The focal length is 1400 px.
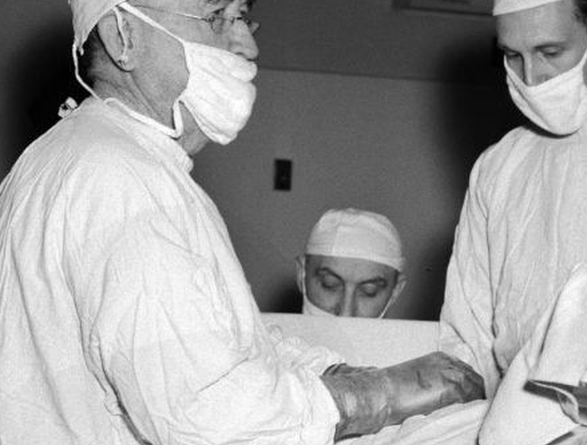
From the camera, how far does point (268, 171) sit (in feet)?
17.9

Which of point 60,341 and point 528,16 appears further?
point 528,16

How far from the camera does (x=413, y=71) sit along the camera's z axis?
18.3 ft

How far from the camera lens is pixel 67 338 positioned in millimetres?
2011

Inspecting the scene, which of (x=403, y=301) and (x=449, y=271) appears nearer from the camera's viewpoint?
(x=449, y=271)

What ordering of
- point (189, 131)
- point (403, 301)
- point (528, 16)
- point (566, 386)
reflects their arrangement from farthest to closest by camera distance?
point (403, 301), point (528, 16), point (189, 131), point (566, 386)

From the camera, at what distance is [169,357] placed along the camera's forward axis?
1.88 meters

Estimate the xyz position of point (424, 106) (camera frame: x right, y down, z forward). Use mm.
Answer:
(525, -465, 5611)

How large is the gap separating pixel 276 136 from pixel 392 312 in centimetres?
82

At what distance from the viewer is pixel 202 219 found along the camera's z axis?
6.76 feet

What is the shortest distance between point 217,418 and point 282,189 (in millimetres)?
3621

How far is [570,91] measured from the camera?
2834 millimetres

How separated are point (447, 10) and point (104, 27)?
11.5 ft

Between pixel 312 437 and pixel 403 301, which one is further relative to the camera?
pixel 403 301

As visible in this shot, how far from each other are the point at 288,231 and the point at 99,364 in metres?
3.53

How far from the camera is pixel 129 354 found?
6.21ft

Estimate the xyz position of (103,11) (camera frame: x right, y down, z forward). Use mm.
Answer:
(-288, -321, 2188)

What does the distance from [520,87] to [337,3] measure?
2.71 m

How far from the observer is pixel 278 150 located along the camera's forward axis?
548 cm

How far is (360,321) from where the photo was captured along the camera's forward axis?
2.59 meters

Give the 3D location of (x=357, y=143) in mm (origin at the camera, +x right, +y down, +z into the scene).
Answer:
(254, -310, 5539)

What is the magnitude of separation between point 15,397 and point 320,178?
11.6 feet

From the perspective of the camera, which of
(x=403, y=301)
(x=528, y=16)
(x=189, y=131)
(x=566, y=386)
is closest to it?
(x=566, y=386)
